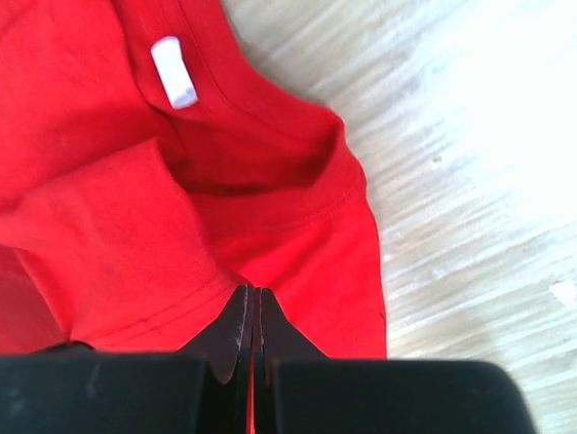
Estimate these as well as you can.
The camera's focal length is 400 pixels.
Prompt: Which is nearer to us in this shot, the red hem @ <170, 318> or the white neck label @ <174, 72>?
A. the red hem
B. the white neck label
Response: B.

